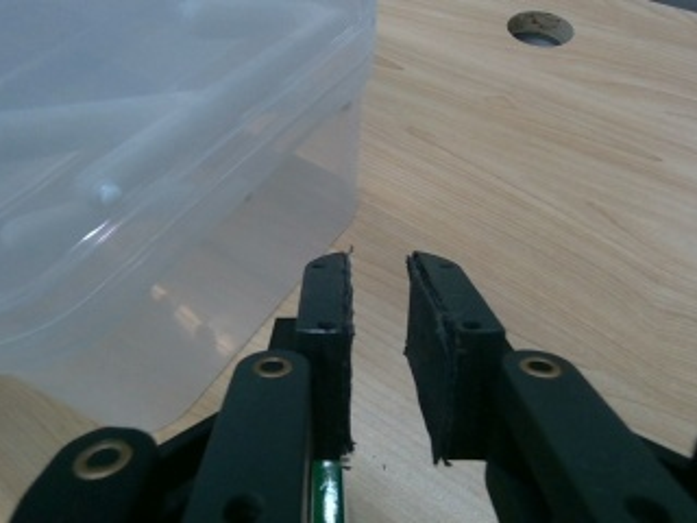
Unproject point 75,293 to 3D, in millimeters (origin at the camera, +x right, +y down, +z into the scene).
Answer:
(-71, 8, 120)

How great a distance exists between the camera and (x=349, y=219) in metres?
0.260

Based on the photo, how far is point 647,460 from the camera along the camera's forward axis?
53mm

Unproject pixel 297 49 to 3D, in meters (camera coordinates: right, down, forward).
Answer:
(-0.017, -0.069, 0.154)

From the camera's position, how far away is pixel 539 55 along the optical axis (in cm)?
34.7

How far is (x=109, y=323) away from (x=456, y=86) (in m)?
0.281

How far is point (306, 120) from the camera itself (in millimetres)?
167

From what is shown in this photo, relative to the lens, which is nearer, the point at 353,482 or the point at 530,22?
the point at 353,482

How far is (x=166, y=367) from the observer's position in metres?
0.179

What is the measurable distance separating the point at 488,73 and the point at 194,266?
0.266m

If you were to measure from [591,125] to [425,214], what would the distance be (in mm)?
133

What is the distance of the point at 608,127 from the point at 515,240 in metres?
0.118

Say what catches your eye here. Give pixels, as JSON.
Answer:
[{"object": "carton", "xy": [321, 484]}]

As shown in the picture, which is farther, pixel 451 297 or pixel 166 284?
pixel 166 284

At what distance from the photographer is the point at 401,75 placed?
33.8cm

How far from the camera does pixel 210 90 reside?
0.456ft

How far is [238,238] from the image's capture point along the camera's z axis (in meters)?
0.180

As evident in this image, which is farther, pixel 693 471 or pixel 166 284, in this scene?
pixel 166 284
